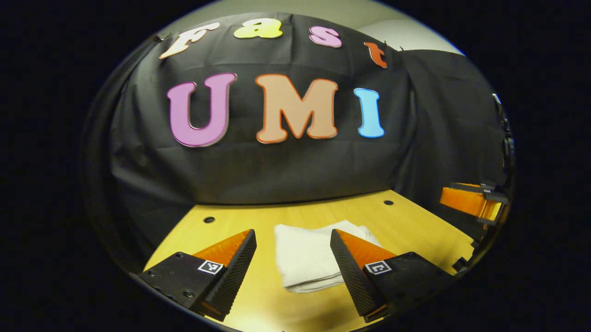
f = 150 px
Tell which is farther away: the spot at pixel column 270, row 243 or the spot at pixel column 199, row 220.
The spot at pixel column 199, row 220.
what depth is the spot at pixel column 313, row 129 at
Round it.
54 cm.
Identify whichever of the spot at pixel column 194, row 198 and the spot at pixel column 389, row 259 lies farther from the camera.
The spot at pixel column 194, row 198.
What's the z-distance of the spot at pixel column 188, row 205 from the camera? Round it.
57 cm.
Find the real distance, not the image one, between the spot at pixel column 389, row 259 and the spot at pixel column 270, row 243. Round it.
45 cm.
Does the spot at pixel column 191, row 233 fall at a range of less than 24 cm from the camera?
No.
